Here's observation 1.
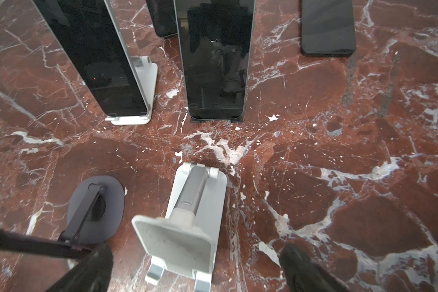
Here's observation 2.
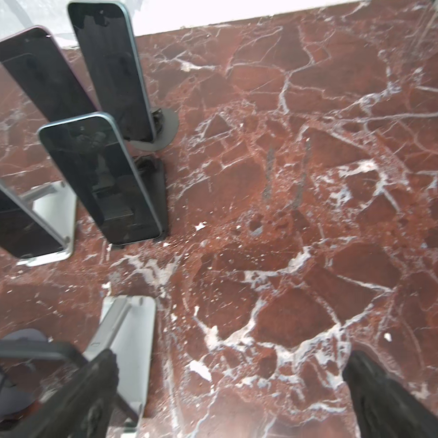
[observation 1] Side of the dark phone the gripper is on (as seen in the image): left
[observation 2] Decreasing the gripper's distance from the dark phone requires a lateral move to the left.
